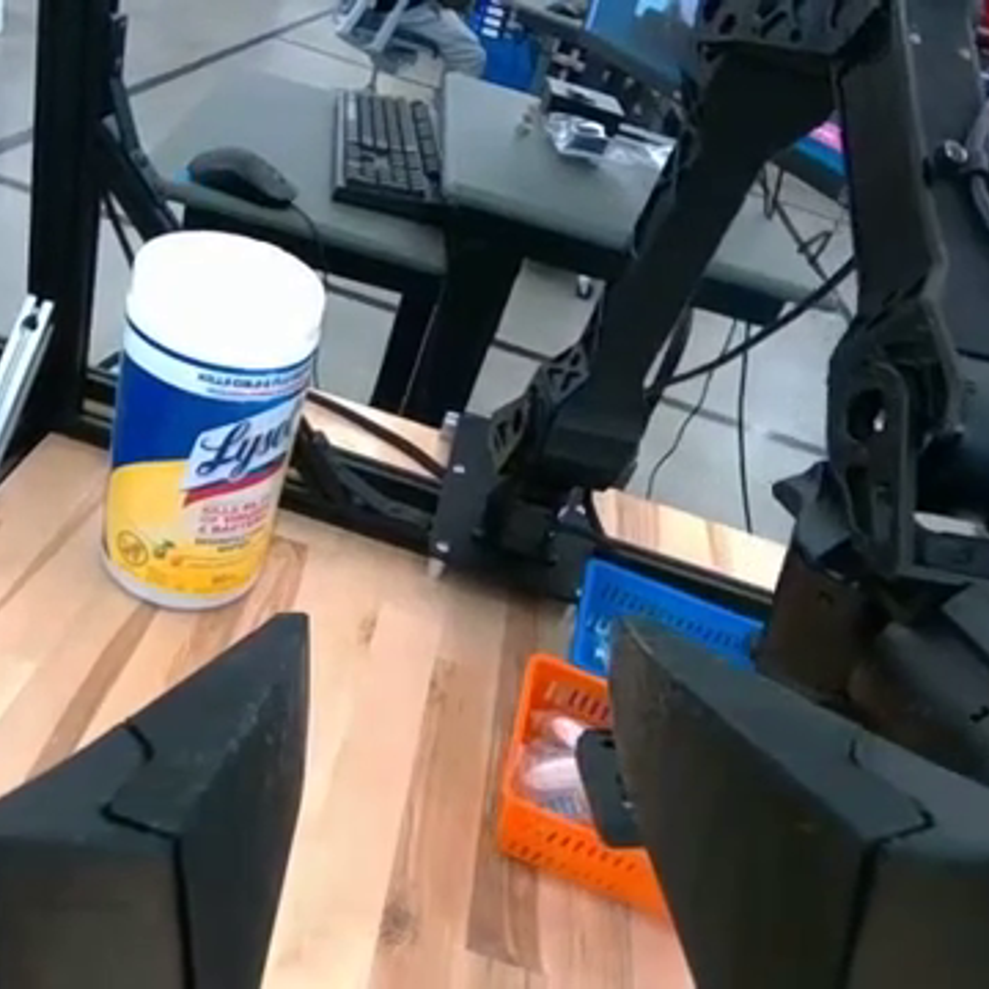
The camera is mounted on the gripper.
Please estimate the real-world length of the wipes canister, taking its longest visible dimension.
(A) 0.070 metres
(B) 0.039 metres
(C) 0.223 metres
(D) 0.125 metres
C

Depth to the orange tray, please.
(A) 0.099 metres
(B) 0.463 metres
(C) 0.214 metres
B

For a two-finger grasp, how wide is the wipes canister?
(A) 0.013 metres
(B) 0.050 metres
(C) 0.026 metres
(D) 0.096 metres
D

